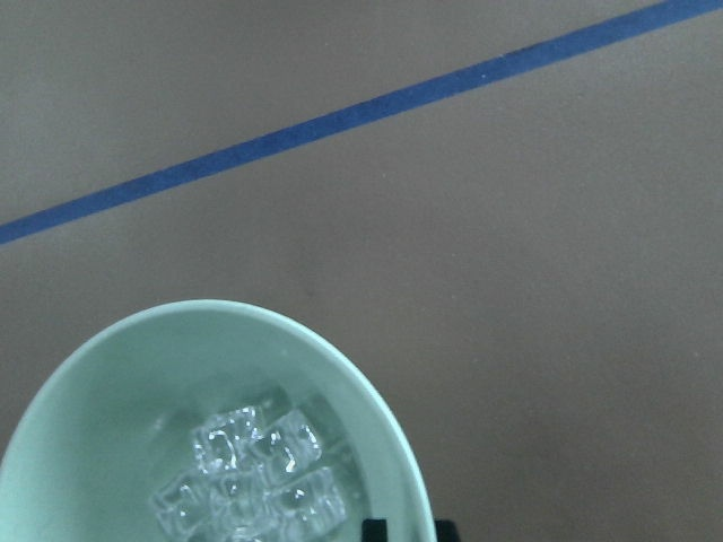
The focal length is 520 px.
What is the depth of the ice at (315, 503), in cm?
17.6
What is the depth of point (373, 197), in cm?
20.2
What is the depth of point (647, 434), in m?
0.164
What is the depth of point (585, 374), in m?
0.172
